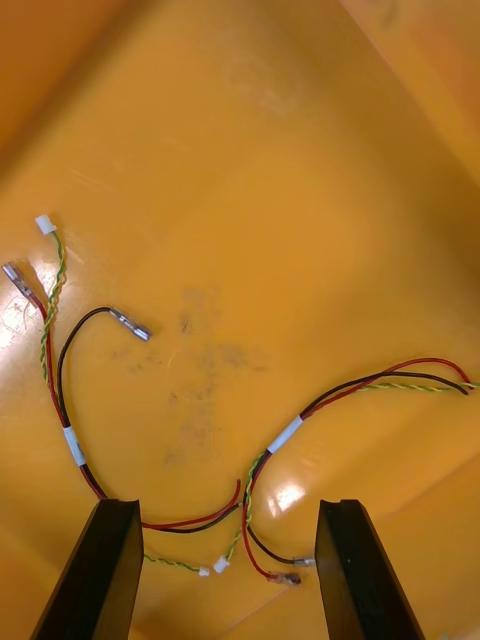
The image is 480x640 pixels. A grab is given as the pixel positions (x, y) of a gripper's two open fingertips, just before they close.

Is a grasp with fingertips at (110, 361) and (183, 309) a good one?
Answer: Yes

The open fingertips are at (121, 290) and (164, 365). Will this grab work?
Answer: No

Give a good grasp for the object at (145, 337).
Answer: [[119, 356], [147, 291]]

